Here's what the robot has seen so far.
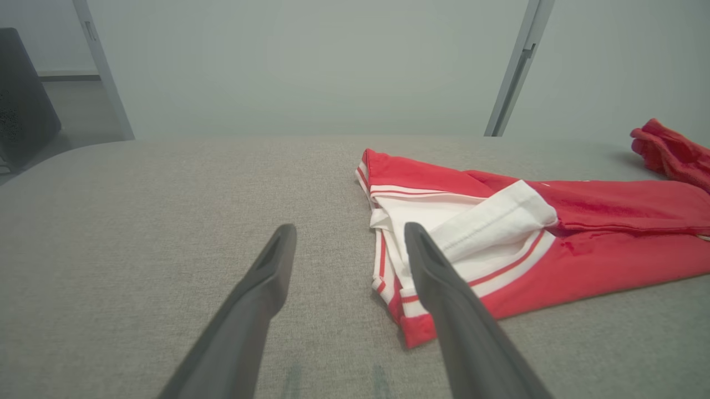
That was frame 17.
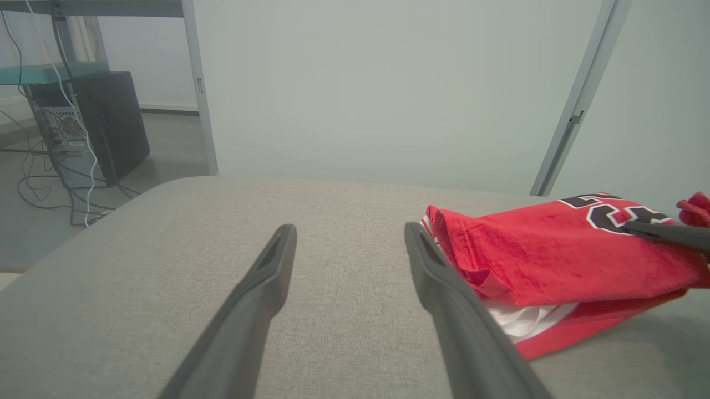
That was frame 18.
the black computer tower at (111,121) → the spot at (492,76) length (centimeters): 152.0
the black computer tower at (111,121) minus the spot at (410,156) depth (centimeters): 41.9
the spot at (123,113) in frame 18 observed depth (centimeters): 130.5
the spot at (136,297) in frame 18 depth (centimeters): 23.9
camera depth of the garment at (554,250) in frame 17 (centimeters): 21.1
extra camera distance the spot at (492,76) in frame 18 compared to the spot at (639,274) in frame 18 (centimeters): 42.7
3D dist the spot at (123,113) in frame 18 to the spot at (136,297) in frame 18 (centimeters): 154.1
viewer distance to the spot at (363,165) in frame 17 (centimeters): 28.4
